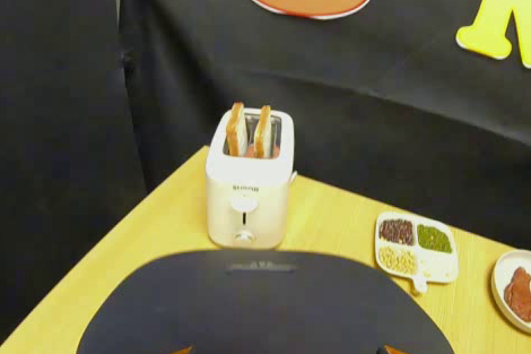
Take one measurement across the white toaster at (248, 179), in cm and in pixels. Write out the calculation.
Actual size ~ 10.6 cm
Opposite edges: (206, 179), (290, 179)
Size in the image = 290 - 206 = 84 px
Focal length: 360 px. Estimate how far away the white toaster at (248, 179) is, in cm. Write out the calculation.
Depth = focal length * actual size / size in the image = 360 * 10.6 / 84 = 45.4 cm
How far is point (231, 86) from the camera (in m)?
0.706
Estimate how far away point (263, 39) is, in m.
0.635
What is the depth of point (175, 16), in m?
0.619
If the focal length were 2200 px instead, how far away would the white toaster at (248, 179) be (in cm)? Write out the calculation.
Depth = focal length * actual size / size in the image = 2200 * 10.6 / 84 = 277.6 cm
